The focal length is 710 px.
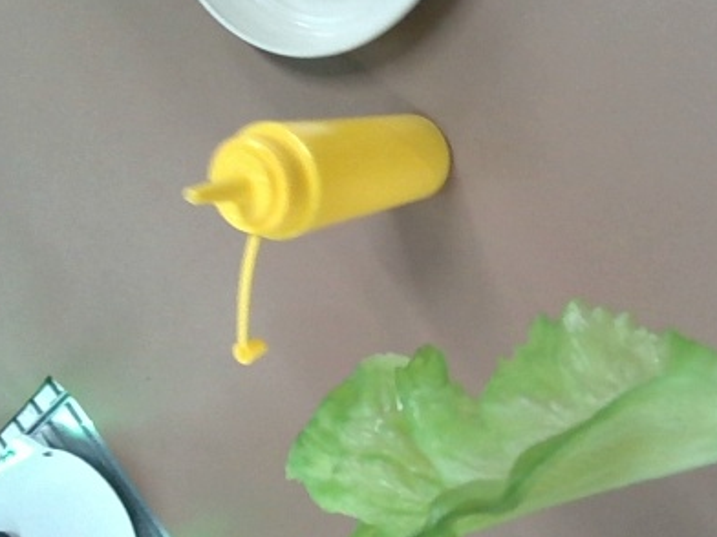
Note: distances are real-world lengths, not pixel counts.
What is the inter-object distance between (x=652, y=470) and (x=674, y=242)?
0.225 m

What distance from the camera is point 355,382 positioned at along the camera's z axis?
182 millimetres

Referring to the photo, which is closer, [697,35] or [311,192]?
[311,192]

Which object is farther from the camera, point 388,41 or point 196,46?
point 196,46

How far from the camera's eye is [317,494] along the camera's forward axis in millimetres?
177

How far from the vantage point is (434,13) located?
0.387m

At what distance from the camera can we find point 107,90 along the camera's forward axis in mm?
524

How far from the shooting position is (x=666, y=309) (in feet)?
1.157

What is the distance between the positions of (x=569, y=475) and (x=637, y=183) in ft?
0.772

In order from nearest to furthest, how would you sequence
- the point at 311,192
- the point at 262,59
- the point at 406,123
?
the point at 311,192
the point at 406,123
the point at 262,59

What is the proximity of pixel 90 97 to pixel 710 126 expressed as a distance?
0.412 m

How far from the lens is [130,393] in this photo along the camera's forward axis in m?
0.592

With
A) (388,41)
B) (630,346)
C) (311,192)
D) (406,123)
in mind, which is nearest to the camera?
(630,346)

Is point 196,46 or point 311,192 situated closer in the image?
point 311,192

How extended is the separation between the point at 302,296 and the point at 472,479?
325 millimetres

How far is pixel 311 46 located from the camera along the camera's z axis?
40.2cm

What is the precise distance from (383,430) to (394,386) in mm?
12

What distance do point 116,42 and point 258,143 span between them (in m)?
0.275

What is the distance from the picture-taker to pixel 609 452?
15.1cm

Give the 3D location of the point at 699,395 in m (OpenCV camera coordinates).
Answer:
(0.075, 0.028, 0.145)

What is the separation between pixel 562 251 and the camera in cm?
37.6

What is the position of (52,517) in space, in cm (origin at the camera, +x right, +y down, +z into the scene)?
(-24.7, 20.3, 59.0)

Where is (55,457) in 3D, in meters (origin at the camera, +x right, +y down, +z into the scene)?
(-0.260, 0.165, 0.632)
